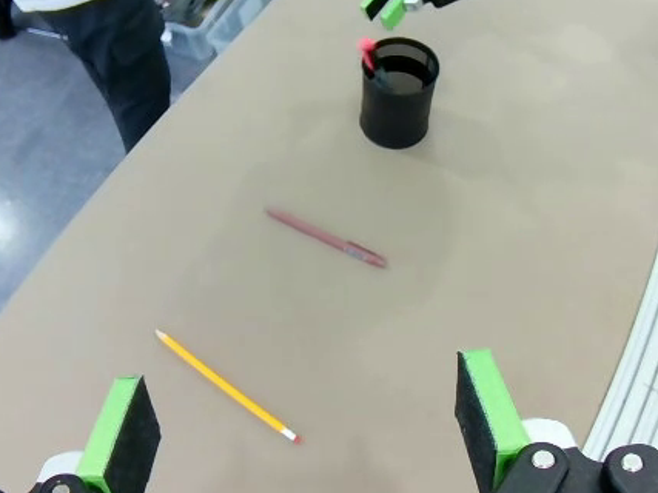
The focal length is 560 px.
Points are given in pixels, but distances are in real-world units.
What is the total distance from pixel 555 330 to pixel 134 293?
44.6 cm

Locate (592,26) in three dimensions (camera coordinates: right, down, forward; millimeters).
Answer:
(396, -319, 724)

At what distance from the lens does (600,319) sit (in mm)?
551

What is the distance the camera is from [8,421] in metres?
0.516

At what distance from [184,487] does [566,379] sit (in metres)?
0.393

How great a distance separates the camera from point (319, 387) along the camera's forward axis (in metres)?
0.533

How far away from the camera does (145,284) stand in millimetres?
579

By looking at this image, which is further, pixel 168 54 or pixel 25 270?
pixel 168 54

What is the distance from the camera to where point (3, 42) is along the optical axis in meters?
2.043

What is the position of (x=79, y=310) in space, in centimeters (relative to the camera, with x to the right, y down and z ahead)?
(-27.2, 7.2, 56.8)

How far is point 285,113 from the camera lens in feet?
2.180

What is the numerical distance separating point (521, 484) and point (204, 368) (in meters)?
0.475

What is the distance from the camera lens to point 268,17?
0.734m

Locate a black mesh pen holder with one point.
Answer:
(398, 96)

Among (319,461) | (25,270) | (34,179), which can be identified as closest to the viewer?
(319,461)

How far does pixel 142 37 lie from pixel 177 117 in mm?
529

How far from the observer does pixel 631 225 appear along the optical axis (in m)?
0.594

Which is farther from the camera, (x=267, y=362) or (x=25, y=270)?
(x=25, y=270)
